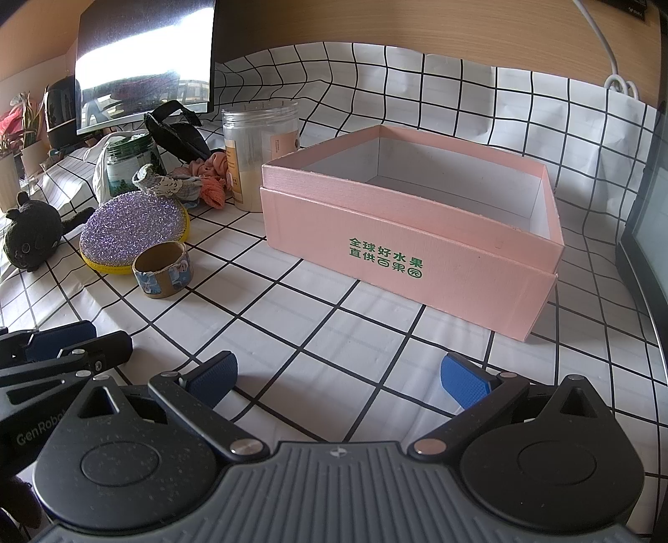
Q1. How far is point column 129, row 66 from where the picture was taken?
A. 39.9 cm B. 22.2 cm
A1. A

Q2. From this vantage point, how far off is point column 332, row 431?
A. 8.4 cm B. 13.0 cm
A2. B

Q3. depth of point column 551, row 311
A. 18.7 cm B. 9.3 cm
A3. A

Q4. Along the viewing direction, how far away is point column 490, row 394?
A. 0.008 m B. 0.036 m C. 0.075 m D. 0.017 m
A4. C

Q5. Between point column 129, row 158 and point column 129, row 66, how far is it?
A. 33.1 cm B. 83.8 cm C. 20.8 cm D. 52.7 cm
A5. A

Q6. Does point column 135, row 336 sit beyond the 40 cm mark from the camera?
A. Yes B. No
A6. B

